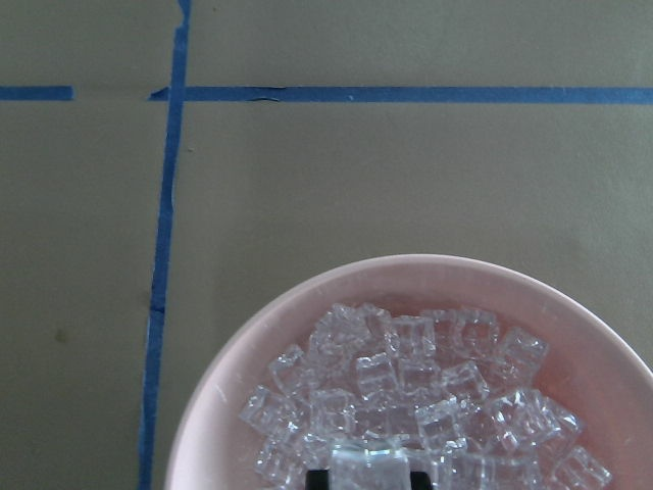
> how far away is the ice at x=411, y=334 from the camera in this shot
Round it.
24 cm.
